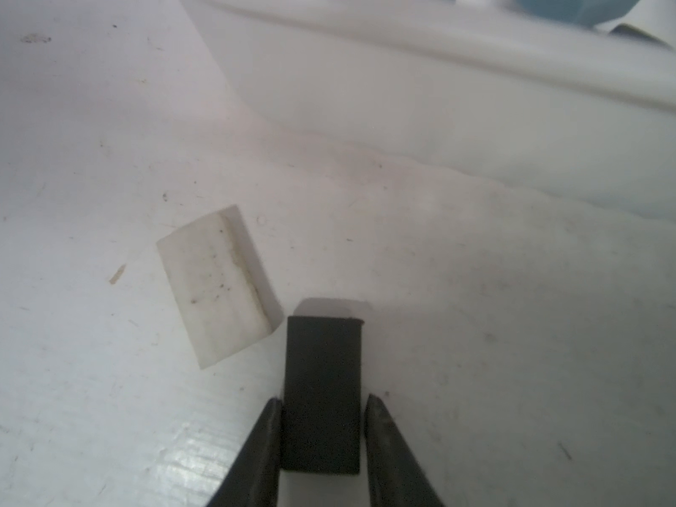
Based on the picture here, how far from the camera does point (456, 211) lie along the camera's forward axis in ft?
0.363

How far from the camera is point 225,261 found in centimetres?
9.4

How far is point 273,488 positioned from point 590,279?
0.125m

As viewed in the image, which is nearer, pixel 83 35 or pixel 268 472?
pixel 268 472

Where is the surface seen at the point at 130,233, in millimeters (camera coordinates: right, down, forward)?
(-79, -7, 104)

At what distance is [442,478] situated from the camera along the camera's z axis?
0.098m

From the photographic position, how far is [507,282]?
4.24 inches

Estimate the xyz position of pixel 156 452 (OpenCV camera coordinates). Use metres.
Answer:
(-0.063, 0.064, 0.095)

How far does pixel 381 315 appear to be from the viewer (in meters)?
0.104

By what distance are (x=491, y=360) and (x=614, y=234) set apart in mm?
64

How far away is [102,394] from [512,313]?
14.8 cm

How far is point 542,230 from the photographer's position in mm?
111

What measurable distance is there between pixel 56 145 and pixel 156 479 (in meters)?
0.125

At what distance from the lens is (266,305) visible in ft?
0.335

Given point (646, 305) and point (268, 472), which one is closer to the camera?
point (268, 472)

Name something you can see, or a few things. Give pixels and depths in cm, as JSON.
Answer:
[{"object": "black eraser", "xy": [322, 351], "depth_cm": 9.2}, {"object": "white eraser", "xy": [218, 286], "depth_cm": 9.3}]

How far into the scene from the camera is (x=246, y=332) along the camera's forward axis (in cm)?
9.2
